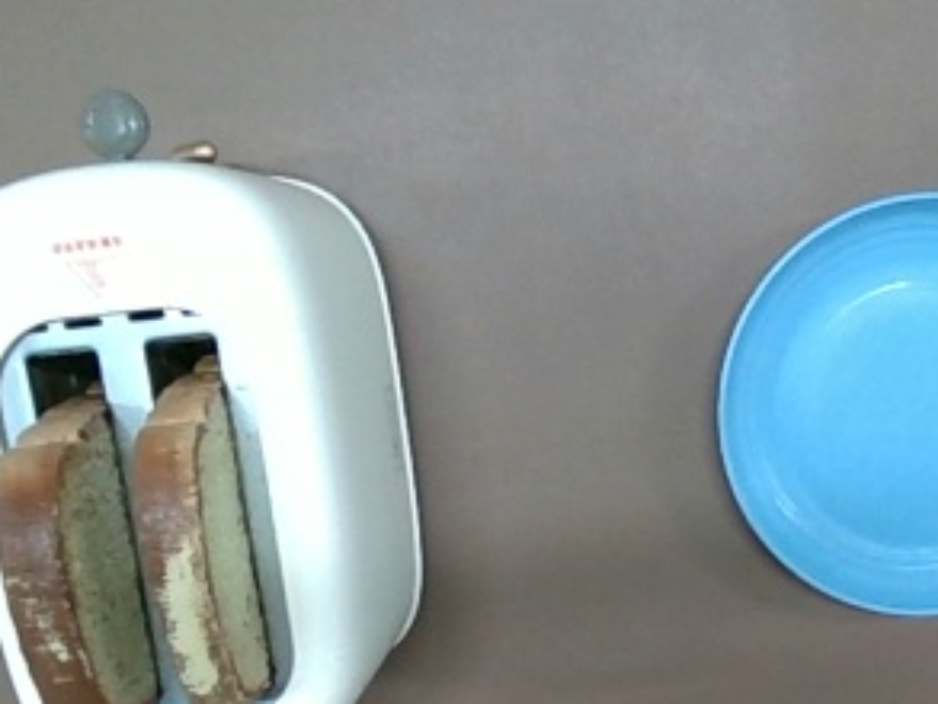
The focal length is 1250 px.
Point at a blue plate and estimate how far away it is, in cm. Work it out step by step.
Pixel: (933, 360)
Edge pixels: (928, 193), (928, 612)
Apparent span = 612 - 193 = 419 px
Actual span ≈ 19.8 cm
Distance from the camera = focal length · actual span / apparent span = 1250 · 19.8 / 419 = 59.1 cm
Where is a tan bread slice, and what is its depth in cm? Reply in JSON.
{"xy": [62, 523], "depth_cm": 38.2}
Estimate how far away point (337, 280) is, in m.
0.488
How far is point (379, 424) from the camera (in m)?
0.528
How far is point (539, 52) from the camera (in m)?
0.567
